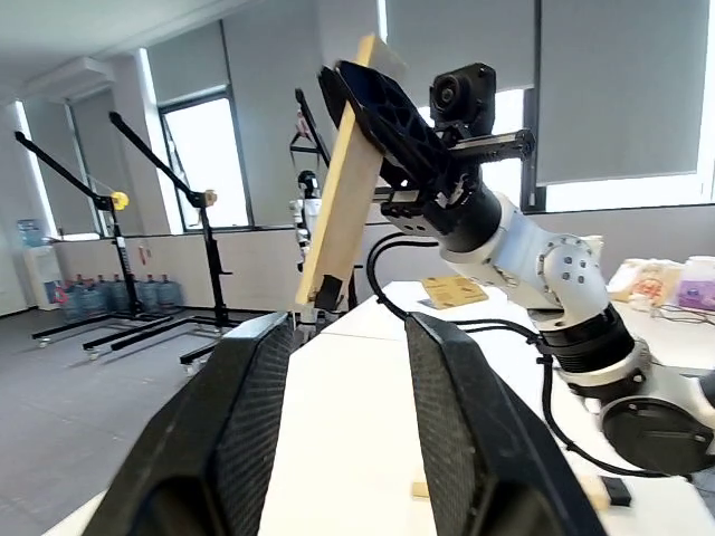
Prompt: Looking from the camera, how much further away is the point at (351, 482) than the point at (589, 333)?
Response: ~20.6 cm

